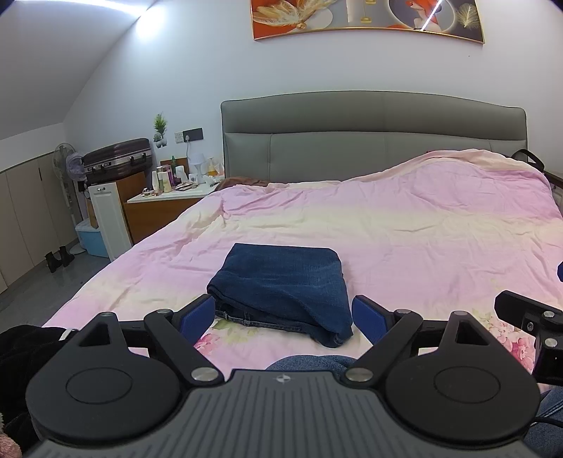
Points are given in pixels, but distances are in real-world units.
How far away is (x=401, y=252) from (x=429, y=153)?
27.83 inches

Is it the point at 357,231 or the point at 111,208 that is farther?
the point at 111,208

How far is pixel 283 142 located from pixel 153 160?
1100mm

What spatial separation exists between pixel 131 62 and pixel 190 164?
1.079m

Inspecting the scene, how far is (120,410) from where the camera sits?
0.039 m

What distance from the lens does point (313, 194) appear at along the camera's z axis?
100.9 centimetres

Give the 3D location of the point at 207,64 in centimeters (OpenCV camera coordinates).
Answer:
(-49.5, -110.2, 139.9)

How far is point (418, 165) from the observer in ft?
3.375

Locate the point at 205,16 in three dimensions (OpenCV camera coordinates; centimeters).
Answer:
(-52.2, -146.2, 124.8)

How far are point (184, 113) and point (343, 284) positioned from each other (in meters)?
1.645

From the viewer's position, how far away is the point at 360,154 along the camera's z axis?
47.43 inches

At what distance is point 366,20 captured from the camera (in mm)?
1048

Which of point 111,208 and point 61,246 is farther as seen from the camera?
point 61,246

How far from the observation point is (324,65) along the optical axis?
1236 millimetres

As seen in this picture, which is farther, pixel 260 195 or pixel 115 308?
pixel 260 195

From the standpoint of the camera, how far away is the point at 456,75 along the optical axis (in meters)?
1.015

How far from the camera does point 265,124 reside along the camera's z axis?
1.362m

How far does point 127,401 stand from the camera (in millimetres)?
42

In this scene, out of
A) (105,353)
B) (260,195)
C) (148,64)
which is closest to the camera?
(105,353)

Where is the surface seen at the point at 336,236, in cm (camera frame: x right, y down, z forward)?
(15.1, 1.1, 71.1)

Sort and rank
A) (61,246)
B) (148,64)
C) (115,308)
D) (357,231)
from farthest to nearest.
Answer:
(61,246) > (148,64) > (357,231) > (115,308)

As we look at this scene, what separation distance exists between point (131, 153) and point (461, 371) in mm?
1952

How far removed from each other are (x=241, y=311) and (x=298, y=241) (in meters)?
0.307
